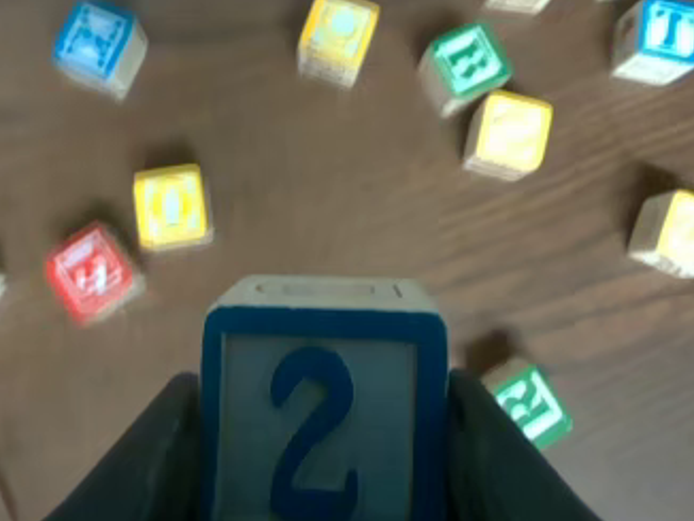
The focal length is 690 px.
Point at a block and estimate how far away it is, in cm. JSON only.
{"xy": [324, 345], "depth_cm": 8.1}
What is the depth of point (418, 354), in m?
0.081
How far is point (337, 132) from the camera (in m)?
0.342
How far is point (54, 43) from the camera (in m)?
0.348
